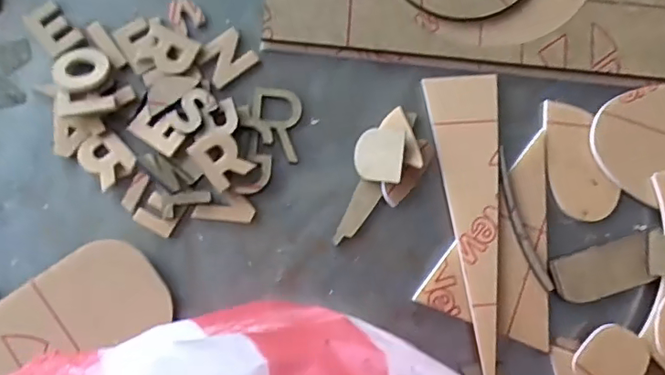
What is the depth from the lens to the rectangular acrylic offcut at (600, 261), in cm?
28.6
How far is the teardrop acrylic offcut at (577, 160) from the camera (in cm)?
29.8
